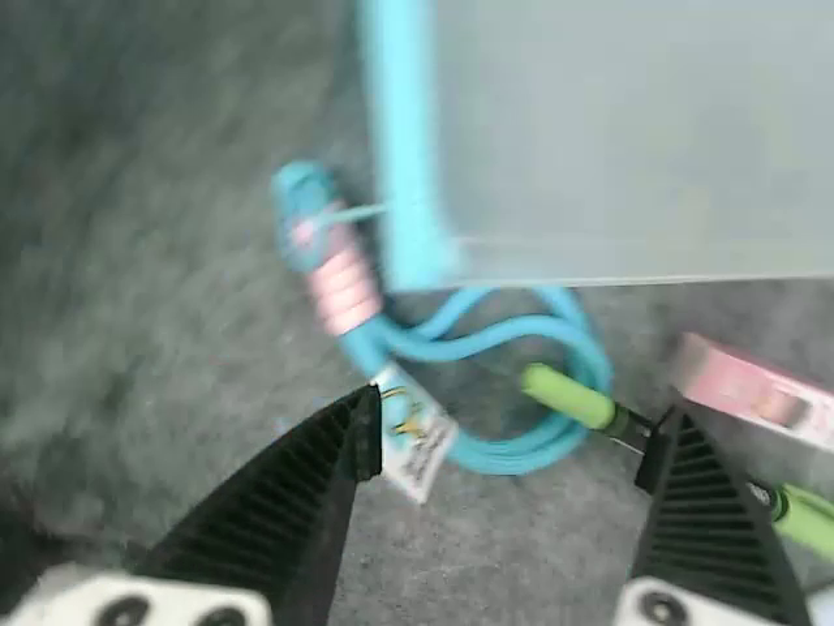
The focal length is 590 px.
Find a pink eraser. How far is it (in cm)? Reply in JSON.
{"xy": [717, 377], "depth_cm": 16.4}
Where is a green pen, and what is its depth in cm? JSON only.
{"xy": [800, 514], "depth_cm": 18.9}
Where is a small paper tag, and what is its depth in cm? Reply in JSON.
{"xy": [418, 431], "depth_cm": 17.3}
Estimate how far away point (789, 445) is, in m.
0.191
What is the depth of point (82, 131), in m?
0.145
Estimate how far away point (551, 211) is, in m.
0.159
